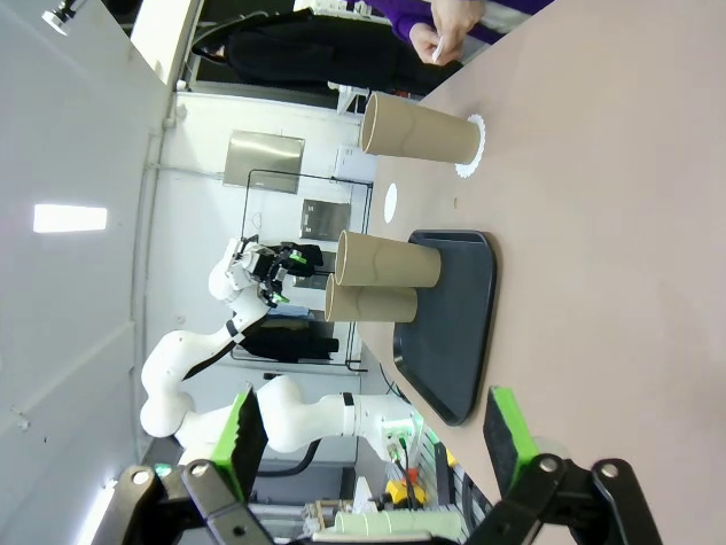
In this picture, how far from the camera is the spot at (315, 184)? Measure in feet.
13.9
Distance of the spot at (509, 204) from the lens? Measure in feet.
1.6
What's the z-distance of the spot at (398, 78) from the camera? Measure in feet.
7.5
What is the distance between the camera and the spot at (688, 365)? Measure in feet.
0.7
